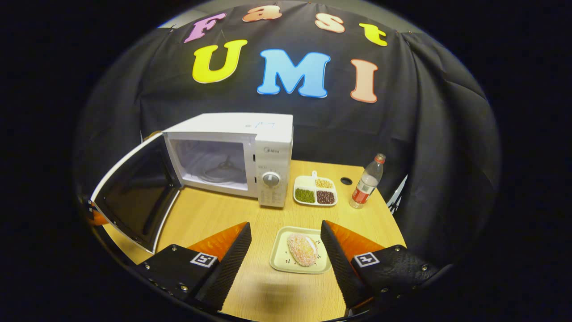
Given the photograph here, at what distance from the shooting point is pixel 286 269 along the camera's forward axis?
24.1 cm

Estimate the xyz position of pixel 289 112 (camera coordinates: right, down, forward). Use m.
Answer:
(0.014, -0.286, 0.668)

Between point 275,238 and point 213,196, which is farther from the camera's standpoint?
point 213,196

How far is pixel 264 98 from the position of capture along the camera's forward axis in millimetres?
627

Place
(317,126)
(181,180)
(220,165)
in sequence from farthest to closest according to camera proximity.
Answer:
(317,126) > (220,165) > (181,180)

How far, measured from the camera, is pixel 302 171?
0.628m

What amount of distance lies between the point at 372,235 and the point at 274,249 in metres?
0.298

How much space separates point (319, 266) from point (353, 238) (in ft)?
0.836

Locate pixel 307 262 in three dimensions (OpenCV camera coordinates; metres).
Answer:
(0.046, 0.255, 0.251)

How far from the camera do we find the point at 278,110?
66.1cm

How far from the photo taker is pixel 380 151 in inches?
29.19

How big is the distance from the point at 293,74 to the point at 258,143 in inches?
20.42

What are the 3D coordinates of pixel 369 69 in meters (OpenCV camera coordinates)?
(0.454, -0.585, 0.518)

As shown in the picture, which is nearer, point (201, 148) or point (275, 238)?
point (275, 238)

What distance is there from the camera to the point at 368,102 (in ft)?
2.017

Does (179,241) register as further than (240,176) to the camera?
No

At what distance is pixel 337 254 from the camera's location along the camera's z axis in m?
0.083

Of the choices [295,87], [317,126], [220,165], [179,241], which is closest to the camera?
[179,241]

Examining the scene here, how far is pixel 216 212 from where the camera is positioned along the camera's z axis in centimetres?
37.3

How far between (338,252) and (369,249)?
2.5 centimetres

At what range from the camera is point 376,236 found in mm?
326

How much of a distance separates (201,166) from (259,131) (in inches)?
12.73

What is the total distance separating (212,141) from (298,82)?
521 mm
